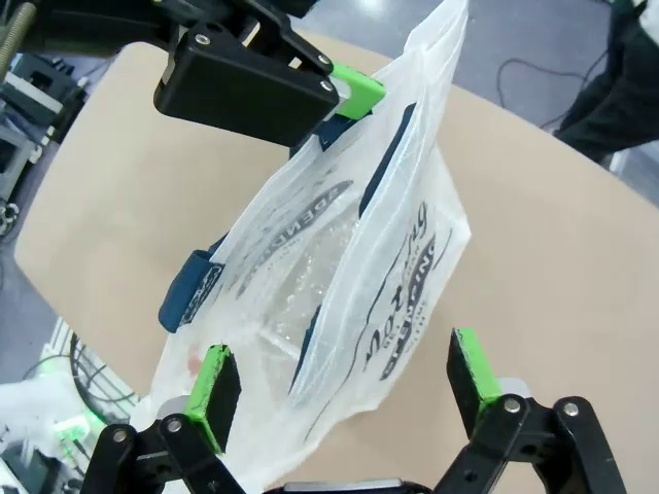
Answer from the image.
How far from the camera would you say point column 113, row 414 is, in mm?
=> 608 mm
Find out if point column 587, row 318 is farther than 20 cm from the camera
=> yes
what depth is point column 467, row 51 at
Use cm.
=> 152.0 cm
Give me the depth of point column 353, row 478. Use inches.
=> 15.3 in
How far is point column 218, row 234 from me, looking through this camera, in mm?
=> 493 mm
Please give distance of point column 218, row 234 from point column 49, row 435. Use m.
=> 0.559 m
